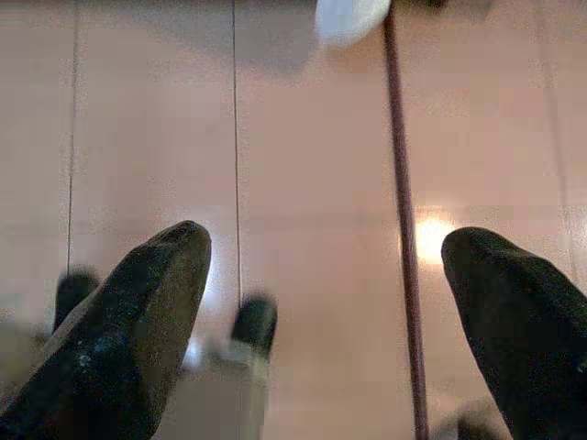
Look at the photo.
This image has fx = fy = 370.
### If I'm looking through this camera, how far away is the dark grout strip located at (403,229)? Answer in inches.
25.6 inches

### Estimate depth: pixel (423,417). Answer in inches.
24.0 inches

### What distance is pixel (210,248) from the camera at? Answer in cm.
10.7 centimetres

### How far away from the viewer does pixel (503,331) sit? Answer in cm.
7.6 centimetres

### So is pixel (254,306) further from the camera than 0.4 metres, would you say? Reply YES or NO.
YES

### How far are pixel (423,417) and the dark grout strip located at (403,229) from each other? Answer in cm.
31.7 centimetres

